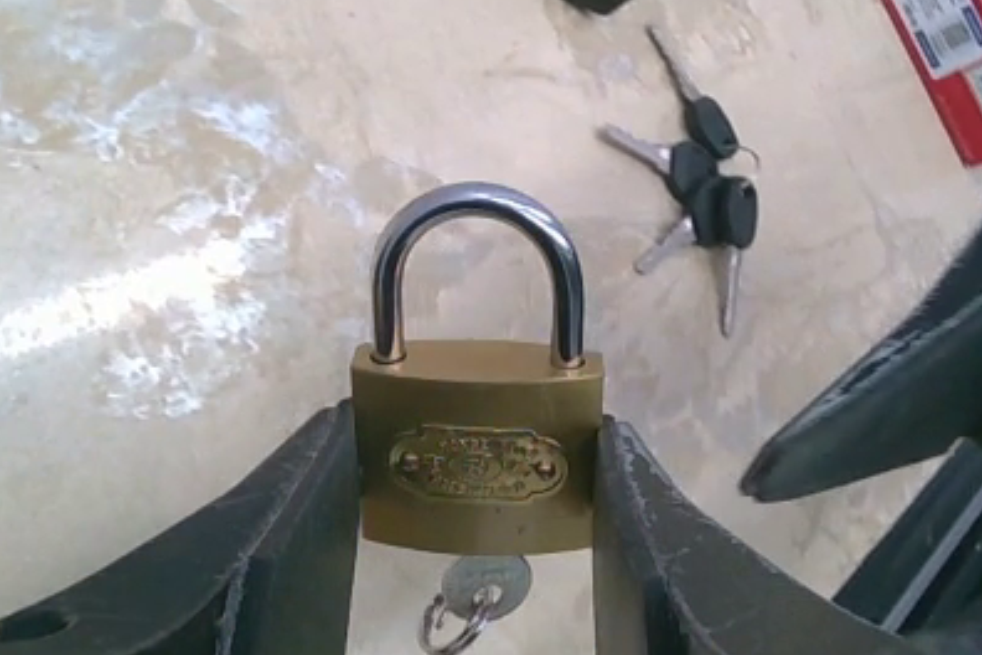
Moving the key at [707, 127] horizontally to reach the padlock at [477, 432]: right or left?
left
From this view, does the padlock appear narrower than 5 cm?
yes
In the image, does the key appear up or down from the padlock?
up
